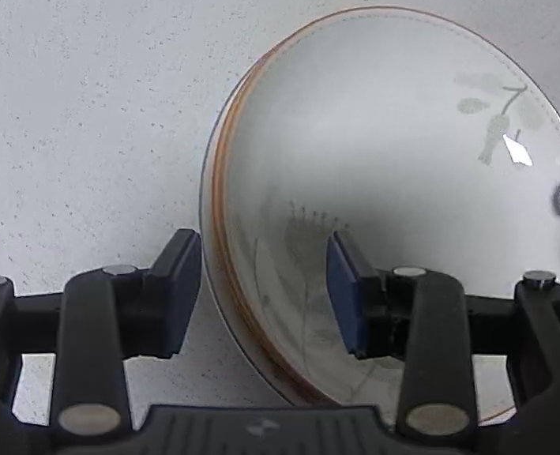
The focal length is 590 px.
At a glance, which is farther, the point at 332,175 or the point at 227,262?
the point at 332,175

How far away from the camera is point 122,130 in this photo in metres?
0.26

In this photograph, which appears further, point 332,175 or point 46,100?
point 332,175

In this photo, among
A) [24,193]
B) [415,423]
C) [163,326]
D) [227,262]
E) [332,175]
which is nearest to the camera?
[415,423]

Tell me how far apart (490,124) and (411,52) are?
56mm

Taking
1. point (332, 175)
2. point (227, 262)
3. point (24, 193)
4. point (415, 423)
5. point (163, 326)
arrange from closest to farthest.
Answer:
1. point (415, 423)
2. point (163, 326)
3. point (227, 262)
4. point (24, 193)
5. point (332, 175)

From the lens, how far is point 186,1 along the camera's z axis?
0.28 meters

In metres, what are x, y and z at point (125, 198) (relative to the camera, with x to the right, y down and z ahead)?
(-0.067, -0.011, 0.251)

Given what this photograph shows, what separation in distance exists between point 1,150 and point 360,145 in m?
0.17

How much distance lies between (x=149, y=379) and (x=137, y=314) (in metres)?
0.14

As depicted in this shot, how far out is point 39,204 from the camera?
237 mm

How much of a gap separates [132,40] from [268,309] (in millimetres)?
144

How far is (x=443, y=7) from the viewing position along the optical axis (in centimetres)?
33.7

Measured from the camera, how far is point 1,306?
8.9 centimetres

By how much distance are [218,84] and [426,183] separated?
0.374ft

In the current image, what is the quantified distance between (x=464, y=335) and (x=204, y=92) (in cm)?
21.3

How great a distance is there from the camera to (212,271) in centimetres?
22.2

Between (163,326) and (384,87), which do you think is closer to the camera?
(163,326)

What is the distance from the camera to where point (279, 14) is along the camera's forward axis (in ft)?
0.97

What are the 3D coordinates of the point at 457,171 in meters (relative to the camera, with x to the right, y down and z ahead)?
(0.091, -0.026, 0.294)

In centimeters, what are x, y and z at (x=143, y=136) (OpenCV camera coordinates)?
(-6.1, -4.0, 25.9)

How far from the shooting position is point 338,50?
263 mm

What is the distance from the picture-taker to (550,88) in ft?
1.16
